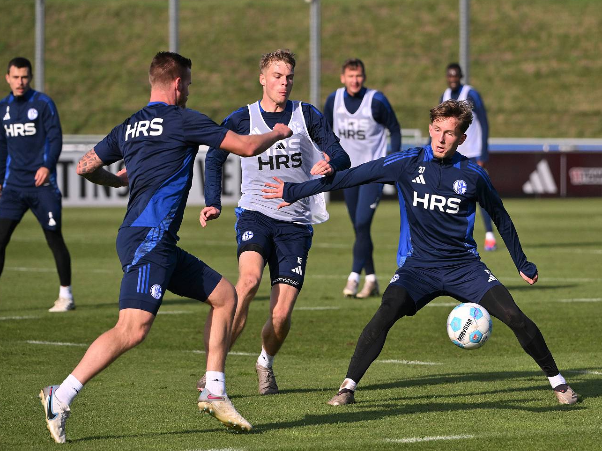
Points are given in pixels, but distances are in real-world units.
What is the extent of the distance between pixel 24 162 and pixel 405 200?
8.81 m

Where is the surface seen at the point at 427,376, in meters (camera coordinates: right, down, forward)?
(0.87, 1.05, 15.35)

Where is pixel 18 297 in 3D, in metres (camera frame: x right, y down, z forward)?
(-3.04, 0.77, 23.90)

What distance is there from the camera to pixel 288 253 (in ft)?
48.0

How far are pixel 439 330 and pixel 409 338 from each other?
2.36 feet

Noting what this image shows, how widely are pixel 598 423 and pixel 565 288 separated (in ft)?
41.7

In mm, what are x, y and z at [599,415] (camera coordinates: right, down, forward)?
(1707, 1086, 12715)

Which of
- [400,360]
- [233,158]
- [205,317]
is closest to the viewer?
[400,360]

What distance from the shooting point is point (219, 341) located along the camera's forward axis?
12096 millimetres

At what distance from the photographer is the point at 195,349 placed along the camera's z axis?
17599 mm

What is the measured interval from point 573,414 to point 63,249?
1013 cm

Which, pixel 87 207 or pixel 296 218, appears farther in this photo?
pixel 87 207

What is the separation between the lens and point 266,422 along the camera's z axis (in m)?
12.4

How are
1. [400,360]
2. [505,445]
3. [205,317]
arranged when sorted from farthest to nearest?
[205,317], [400,360], [505,445]

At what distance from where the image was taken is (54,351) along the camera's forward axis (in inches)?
677

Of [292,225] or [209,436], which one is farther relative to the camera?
[292,225]

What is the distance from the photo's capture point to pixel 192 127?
38.7 ft

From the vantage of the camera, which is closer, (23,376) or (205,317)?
(23,376)

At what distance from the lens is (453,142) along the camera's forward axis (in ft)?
44.7

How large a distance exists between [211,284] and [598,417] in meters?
2.34

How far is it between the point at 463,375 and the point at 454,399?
1.70 m

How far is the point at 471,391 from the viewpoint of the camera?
1427cm

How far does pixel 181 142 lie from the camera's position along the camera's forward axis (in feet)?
39.1
